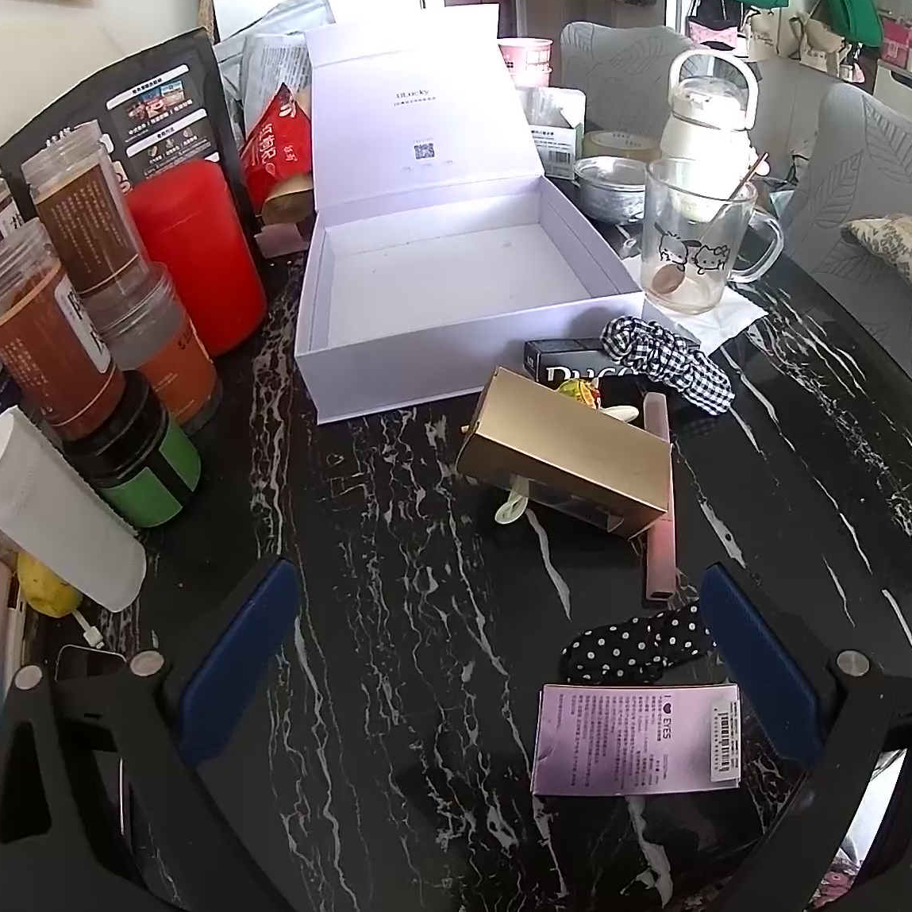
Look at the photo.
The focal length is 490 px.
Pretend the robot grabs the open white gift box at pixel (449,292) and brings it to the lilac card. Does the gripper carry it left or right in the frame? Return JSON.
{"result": "right"}
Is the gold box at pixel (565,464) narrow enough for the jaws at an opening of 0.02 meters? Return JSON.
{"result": false}
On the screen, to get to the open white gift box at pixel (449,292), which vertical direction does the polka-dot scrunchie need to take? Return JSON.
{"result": "up"}
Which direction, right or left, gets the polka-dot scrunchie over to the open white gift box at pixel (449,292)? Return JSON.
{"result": "left"}
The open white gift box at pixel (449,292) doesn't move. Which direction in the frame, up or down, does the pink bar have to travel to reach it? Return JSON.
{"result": "up"}
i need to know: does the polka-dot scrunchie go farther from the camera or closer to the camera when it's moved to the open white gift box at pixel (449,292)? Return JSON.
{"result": "farther"}
